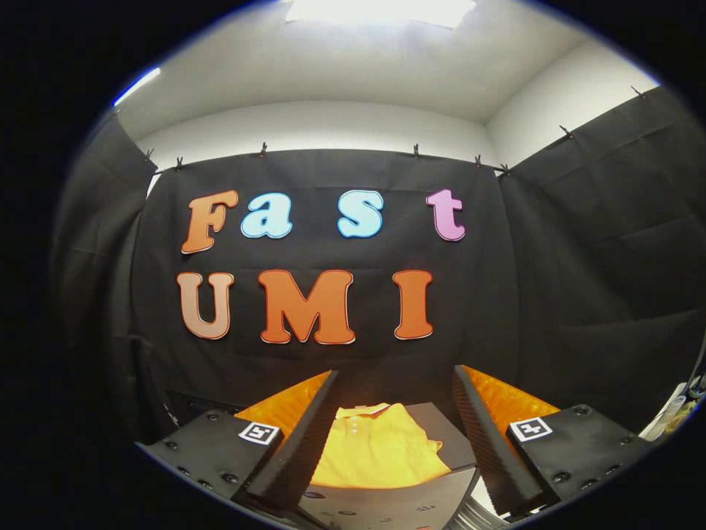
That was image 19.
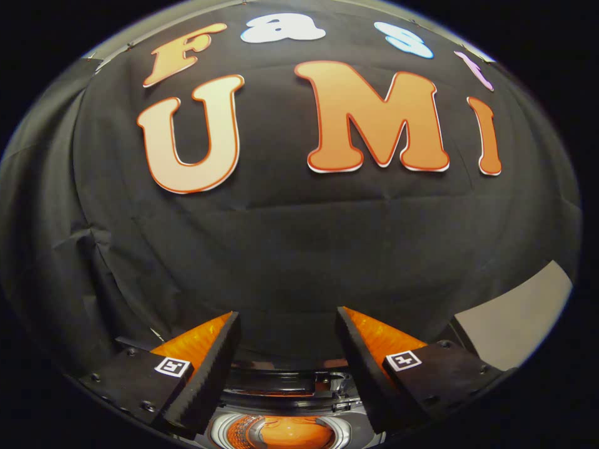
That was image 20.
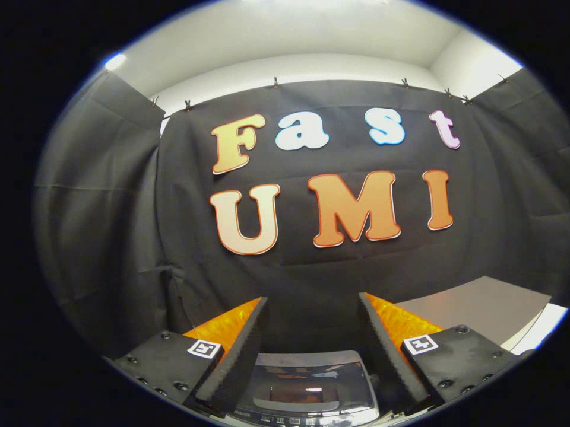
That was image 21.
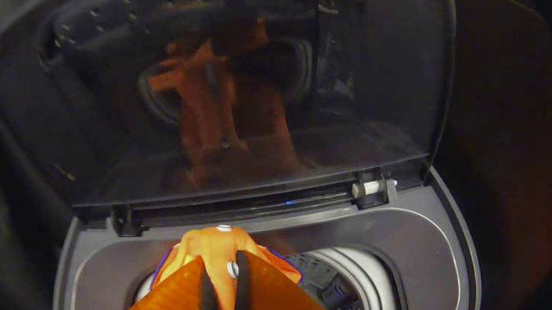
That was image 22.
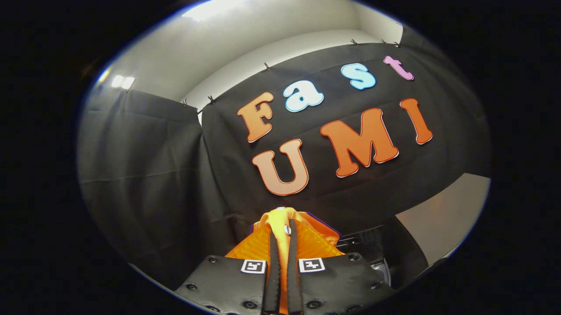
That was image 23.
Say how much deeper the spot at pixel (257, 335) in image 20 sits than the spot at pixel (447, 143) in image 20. ~0.29 m.
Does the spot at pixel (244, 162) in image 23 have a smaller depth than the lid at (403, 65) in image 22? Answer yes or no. No.
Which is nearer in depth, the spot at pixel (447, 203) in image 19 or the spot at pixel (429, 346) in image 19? The spot at pixel (429, 346) in image 19.
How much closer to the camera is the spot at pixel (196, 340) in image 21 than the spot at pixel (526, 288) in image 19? 0.82 m.
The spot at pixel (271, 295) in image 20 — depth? ~0.59 m.
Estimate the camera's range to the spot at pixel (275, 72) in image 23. ~0.91 m.
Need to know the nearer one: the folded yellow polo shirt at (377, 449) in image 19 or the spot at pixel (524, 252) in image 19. The folded yellow polo shirt at (377, 449) in image 19.
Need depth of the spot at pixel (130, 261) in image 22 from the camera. ~0.18 m.
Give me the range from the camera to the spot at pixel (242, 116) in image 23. ~0.98 m.
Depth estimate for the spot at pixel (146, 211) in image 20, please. ~0.51 m.
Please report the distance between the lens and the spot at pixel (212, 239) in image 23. ~0.68 m.
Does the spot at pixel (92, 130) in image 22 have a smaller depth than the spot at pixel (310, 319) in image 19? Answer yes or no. Yes.
